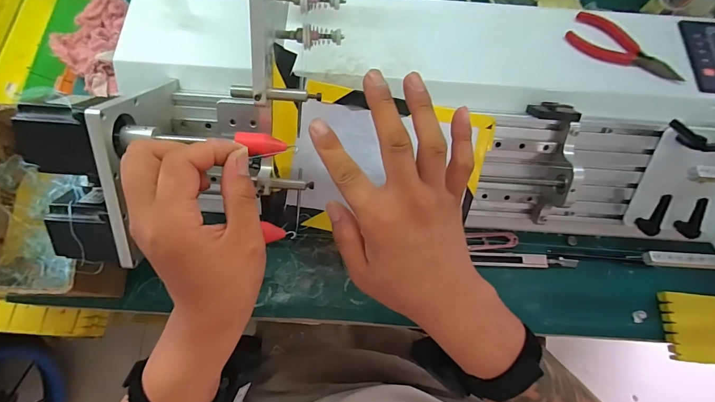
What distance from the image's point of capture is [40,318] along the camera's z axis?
17.62 inches

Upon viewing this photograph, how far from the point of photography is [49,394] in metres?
0.943

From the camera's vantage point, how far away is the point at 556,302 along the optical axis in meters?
0.455

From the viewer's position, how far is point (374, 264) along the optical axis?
29.2 cm

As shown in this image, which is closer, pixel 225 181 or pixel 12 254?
pixel 225 181

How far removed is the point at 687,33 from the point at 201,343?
1.900ft

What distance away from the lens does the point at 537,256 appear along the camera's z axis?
462 millimetres

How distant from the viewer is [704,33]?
1.369 ft

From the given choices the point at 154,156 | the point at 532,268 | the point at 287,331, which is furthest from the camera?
the point at 287,331

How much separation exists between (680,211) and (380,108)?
0.379 meters

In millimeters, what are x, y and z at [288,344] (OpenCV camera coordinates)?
(-104, 212, 546)

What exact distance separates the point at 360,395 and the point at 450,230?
0.995 ft

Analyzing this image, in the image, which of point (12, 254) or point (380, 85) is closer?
point (380, 85)

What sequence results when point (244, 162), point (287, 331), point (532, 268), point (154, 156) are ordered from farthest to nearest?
point (287, 331)
point (532, 268)
point (244, 162)
point (154, 156)

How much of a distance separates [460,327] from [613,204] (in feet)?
0.886

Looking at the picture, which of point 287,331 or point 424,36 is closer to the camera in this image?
point 424,36

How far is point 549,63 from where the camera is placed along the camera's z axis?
40.5 centimetres

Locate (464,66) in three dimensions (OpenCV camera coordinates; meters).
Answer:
(0.113, -0.144, 0.395)

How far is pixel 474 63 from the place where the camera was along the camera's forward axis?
0.399 meters

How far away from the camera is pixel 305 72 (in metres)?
0.371

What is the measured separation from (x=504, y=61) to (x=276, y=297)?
1.201 feet

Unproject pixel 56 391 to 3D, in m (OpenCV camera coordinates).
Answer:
(-0.794, 0.501, 0.943)

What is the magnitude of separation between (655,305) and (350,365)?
40.7cm
